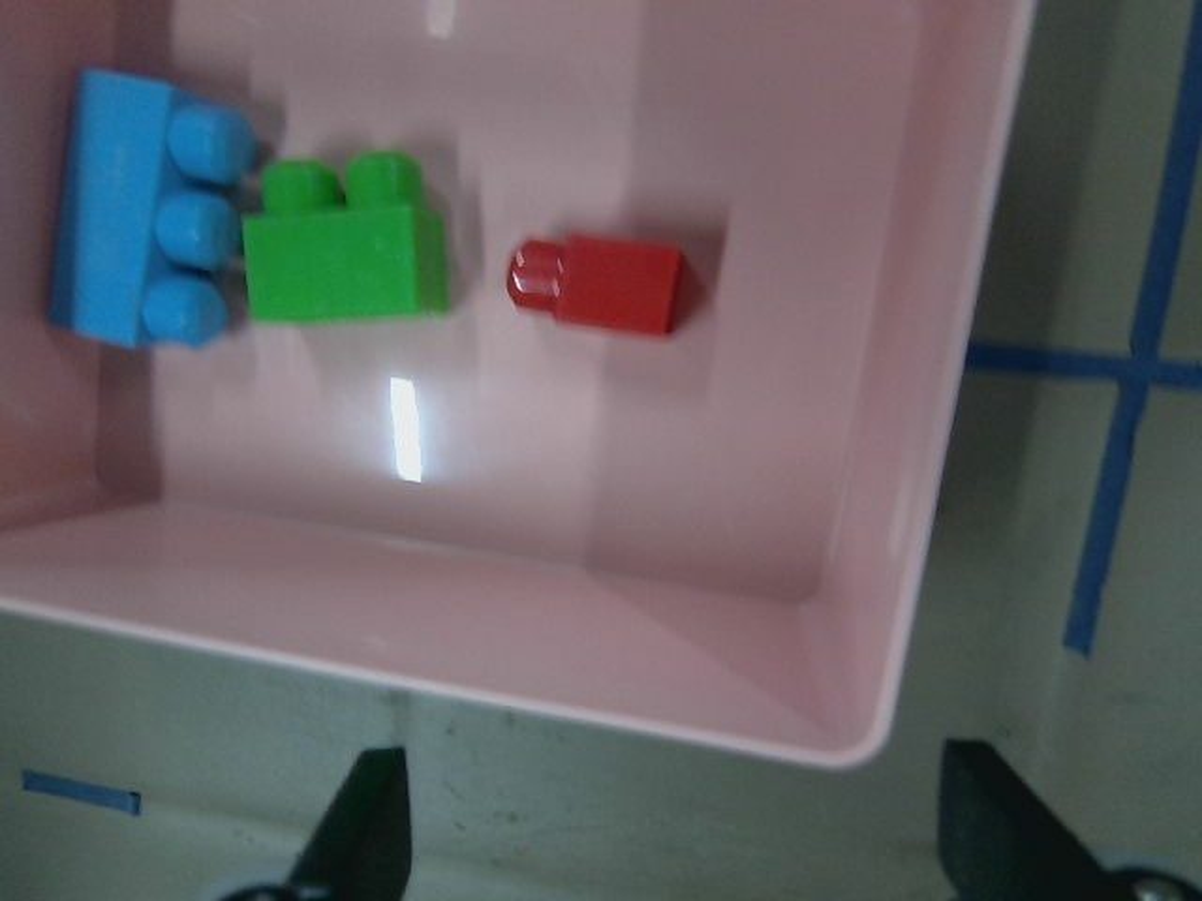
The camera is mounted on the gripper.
1. Grasp planning: width of the red block at (603,282)? No need to be exact.
3 centimetres
2. I'd like the distance from the camera to the pink box at (494,505). No need to be exact.
34 centimetres
3. please estimate depth for the blue block at (147,226)
No need to be exact.
32 centimetres
4. Longest side of the red block at (603,282) — how long? No need to be exact.
6 centimetres
